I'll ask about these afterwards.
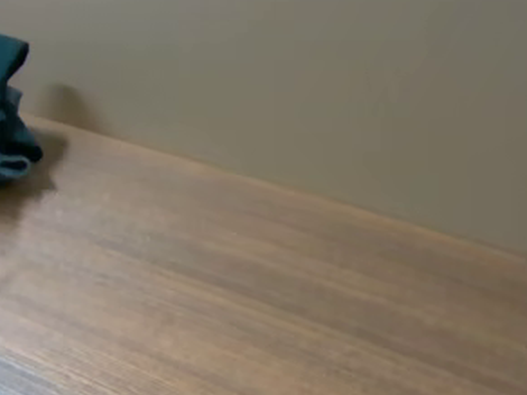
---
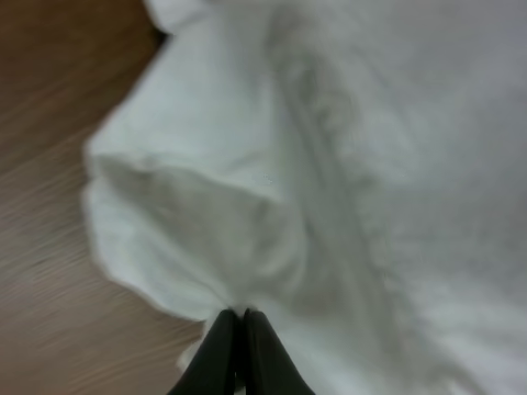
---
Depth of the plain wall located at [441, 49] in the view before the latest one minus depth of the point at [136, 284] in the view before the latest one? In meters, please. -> 0.097 meters
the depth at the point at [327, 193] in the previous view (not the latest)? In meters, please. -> 0.665 meters
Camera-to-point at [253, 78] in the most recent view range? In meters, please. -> 0.144 meters
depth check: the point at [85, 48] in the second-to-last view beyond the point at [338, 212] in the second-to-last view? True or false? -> true
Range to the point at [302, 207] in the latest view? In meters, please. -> 0.155 meters
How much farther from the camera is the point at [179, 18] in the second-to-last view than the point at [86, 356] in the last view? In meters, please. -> 0.498 meters
